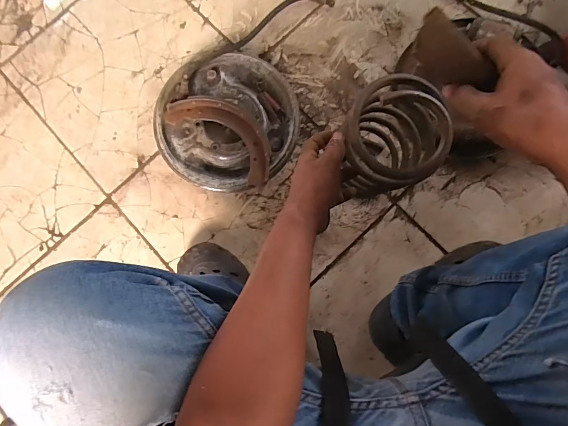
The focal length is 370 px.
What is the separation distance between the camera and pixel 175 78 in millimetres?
700

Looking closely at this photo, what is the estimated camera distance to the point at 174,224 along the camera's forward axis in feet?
2.37

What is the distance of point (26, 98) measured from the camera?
2.559ft

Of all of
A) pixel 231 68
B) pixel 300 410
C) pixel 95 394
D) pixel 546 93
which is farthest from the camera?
pixel 231 68

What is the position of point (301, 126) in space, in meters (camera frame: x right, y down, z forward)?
(0.035, -0.174, 0.734)

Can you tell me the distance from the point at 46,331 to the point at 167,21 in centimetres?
73.0

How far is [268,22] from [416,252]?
559 millimetres

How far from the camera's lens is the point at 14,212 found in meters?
0.74

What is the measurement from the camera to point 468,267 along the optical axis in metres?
0.51

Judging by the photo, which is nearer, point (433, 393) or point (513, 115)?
point (513, 115)

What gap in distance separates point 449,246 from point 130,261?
24.22 inches

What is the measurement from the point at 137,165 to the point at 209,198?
6.56 inches

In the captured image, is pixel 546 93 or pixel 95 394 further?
pixel 546 93

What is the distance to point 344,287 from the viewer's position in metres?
0.69

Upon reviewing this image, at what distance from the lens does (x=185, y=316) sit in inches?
12.34

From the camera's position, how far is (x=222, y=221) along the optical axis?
2.340ft

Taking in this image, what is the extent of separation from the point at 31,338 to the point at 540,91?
16.29 inches

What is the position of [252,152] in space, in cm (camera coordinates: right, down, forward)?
(-5.9, -11.1, 67.5)

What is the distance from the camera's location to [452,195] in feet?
2.27

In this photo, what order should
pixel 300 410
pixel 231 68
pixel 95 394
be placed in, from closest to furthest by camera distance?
pixel 95 394
pixel 300 410
pixel 231 68

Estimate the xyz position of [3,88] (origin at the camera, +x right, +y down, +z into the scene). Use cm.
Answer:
(-60.0, -26.6, 78.2)

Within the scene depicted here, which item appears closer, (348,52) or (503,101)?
(503,101)

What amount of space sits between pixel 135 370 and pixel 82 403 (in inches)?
1.46
